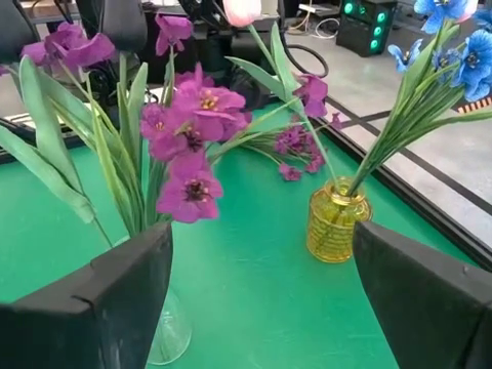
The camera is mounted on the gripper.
Query: Would a sideways shift to the camera's right take the gripper toward or away from the yellow vase?
A: away from
B: toward
Result: B
Query: Would shoving the yellow vase rightward bring it closer to the middle of the picture?
A: yes
B: no
Result: B
